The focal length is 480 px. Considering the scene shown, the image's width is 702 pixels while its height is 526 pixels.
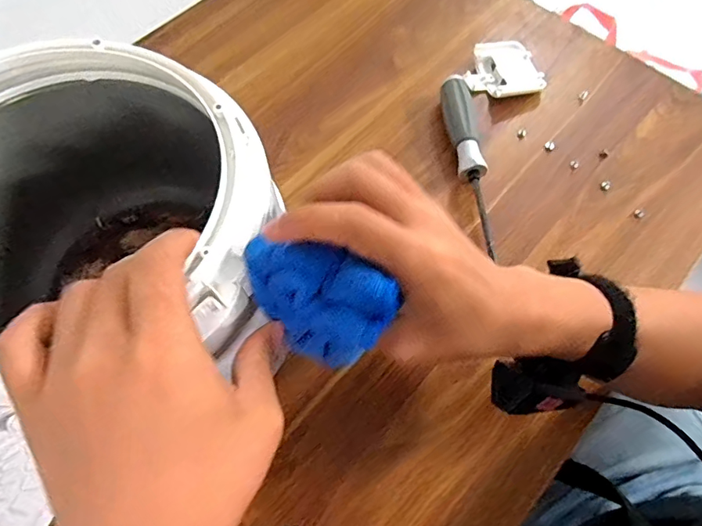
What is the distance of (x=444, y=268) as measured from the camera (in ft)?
0.704

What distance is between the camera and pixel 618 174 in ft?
1.520

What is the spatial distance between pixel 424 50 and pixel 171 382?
0.497 m

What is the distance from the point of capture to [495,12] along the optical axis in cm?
56.2

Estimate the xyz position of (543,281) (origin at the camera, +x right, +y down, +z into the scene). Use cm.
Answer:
(11.4, 1.1, 27.5)

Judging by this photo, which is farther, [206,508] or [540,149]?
[540,149]

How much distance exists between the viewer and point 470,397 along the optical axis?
14.60 inches

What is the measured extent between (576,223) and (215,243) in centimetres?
35.2

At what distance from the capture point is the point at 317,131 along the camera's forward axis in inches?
19.90

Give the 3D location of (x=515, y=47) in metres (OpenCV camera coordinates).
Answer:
(0.183, -0.238, 0.530)

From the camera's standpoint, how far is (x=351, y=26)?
1.867ft

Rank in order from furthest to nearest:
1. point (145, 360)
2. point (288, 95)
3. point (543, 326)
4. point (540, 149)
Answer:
point (288, 95), point (540, 149), point (543, 326), point (145, 360)

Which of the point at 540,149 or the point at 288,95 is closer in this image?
the point at 540,149

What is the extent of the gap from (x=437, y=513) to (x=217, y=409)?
0.238m

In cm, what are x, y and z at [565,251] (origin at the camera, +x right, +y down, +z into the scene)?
(19.8, -1.0, 42.8)

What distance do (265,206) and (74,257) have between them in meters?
0.176

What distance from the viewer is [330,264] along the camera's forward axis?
0.214m

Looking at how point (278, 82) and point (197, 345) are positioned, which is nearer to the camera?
point (197, 345)

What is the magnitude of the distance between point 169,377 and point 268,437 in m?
0.051

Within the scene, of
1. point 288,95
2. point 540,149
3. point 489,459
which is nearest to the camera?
point 489,459

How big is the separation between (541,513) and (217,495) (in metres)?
0.448

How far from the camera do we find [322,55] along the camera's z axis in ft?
1.819

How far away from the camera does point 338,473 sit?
1.142ft
